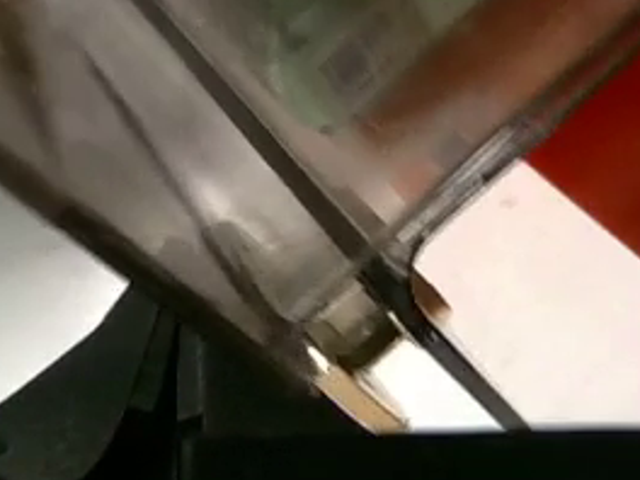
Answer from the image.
Measured from the camera, the surface at x=447, y=398 is 10.0 in away.
The surface at x=129, y=374 has a depth from the camera of 3.6 in.
The surface at x=638, y=330 and the surface at x=253, y=396 sit about 9.1 in from each other.
distance from the surface at x=129, y=374 to the surface at x=149, y=44 is roughly 2.1 in
The surface at x=447, y=398 and the surface at x=233, y=56 are 5.7 in apart.
The depth of the surface at x=149, y=44 is 5.1 in.
Of the two, the surface at x=638, y=330 and the surface at x=253, y=396, the one nearest the camera is the surface at x=253, y=396.
The z-distance from the camera to the surface at x=435, y=410 is 10.1 in.
